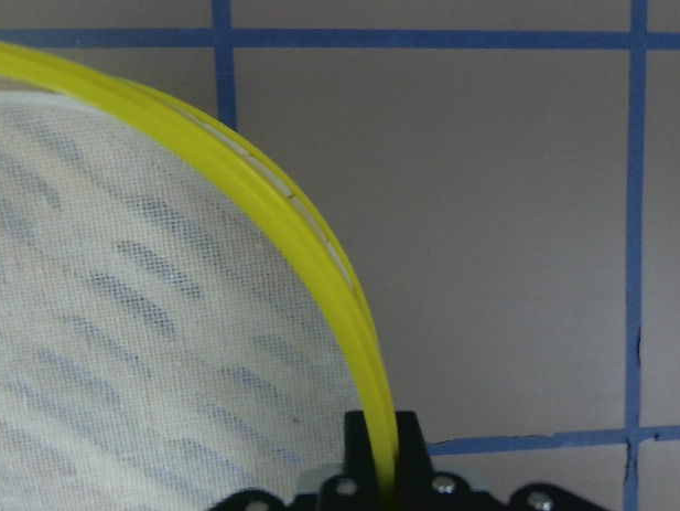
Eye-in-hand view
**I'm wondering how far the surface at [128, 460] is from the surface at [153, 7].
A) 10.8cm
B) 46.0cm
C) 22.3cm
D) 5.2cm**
C

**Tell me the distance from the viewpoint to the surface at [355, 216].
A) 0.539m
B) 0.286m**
B

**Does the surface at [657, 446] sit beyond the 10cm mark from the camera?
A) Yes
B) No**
A

